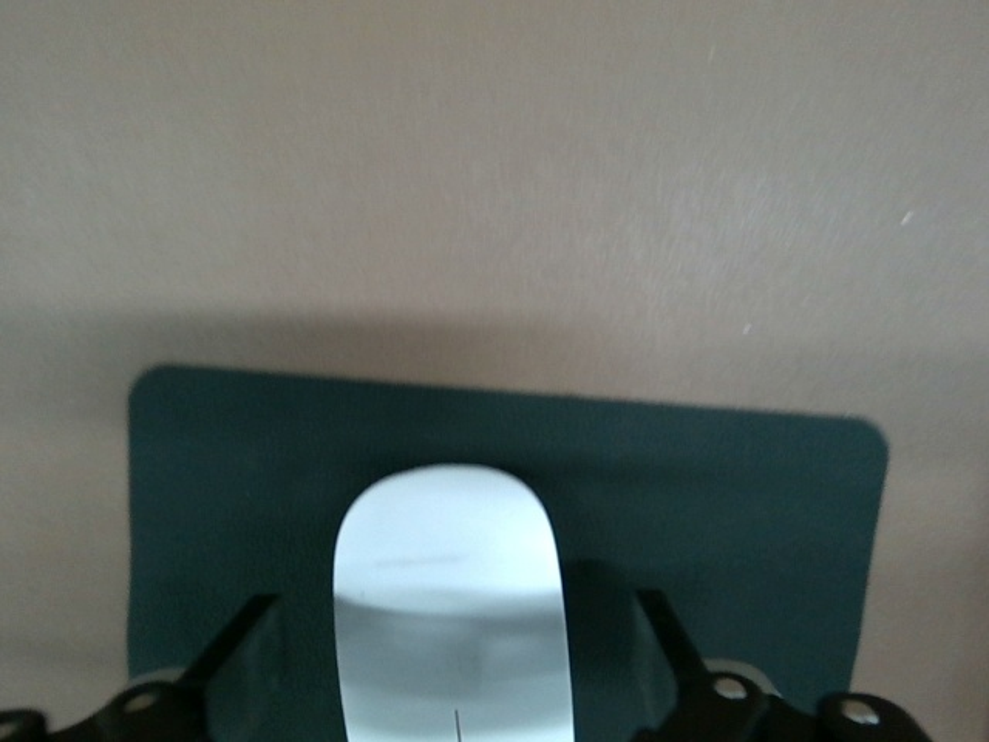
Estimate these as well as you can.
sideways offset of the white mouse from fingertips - 0.1 inches left
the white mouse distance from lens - 5.9 inches
